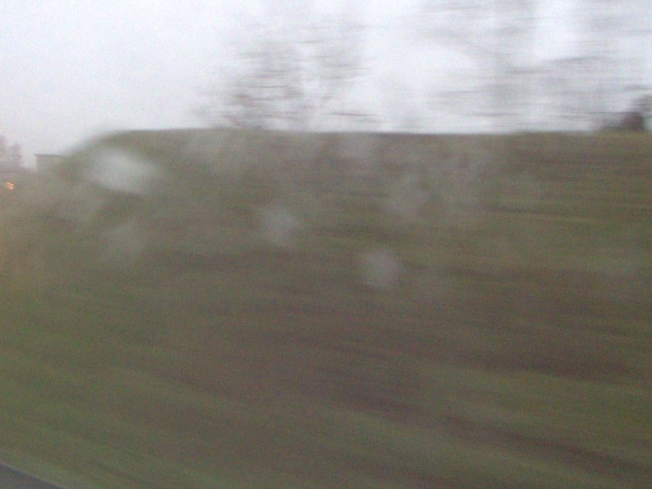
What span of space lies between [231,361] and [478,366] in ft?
7.15

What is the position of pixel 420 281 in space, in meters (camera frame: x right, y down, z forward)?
(0.86, 0.33, 6.60)

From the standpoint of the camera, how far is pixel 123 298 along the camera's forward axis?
758cm

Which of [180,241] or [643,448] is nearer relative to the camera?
[643,448]

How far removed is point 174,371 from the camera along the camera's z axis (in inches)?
253

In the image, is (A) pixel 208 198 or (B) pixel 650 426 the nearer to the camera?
(B) pixel 650 426

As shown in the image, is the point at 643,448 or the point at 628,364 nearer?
the point at 643,448

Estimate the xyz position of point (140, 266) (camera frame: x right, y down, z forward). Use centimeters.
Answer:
(-214, 25, 813)

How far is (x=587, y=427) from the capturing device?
193 inches

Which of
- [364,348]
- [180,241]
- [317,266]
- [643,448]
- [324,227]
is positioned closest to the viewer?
[643,448]

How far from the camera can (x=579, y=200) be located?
284 inches

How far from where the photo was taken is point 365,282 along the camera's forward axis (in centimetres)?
680

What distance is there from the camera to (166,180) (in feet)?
33.0

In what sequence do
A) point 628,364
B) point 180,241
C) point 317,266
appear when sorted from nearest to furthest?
point 628,364, point 317,266, point 180,241

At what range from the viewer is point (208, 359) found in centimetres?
646

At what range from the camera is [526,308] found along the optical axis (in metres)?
6.02

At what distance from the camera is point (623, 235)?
6.58 meters

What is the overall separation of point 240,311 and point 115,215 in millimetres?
3395

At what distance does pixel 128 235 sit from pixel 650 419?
6.26 metres

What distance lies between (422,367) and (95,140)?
9.88 meters

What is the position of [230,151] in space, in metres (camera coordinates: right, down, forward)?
(-1.40, -1.29, 10.31)

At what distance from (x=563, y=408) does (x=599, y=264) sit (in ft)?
5.60

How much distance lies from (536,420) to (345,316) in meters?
1.97
